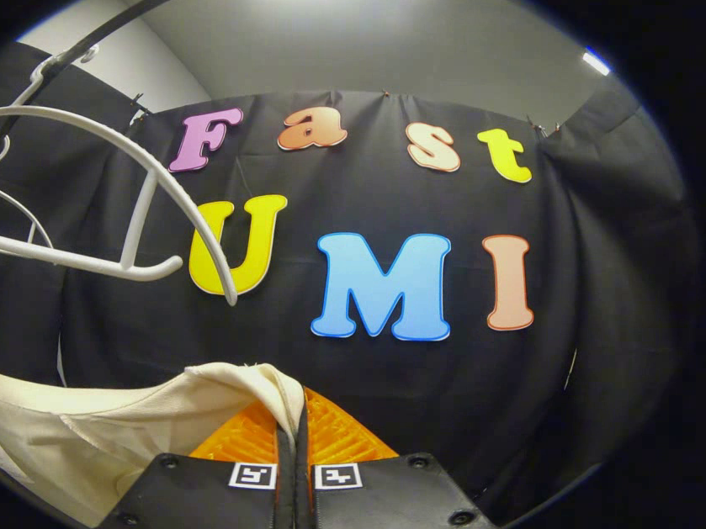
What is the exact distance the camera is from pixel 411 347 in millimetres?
608

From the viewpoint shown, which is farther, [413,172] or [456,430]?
[413,172]

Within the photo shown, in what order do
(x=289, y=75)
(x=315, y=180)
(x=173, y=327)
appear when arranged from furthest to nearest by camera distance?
(x=289, y=75) > (x=315, y=180) > (x=173, y=327)

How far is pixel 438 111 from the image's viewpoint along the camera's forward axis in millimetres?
833

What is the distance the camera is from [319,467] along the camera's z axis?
0.06m

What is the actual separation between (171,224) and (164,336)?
1.235 ft

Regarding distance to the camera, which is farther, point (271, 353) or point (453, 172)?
point (453, 172)

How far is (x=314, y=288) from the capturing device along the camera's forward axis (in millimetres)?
632

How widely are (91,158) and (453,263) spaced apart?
4.443 ft

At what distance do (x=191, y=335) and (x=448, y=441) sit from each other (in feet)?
2.55

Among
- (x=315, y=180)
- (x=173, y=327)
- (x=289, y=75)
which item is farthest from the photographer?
(x=289, y=75)

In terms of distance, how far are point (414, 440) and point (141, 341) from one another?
2.607 ft

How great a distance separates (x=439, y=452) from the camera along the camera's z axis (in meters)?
0.55

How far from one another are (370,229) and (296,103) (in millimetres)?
628

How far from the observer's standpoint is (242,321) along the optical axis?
23.25 inches

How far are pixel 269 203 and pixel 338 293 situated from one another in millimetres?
327

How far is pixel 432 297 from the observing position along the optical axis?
2.113 feet

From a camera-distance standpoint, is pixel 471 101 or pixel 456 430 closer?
pixel 456 430

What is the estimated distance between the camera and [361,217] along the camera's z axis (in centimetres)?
69.5

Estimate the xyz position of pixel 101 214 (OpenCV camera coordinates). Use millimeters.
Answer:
(-872, -221, 618)

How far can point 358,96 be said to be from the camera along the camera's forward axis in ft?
2.70

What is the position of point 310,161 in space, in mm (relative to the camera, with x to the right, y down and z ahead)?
(-113, -345, 732)

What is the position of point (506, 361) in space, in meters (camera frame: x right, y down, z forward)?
(0.444, 0.286, 0.606)
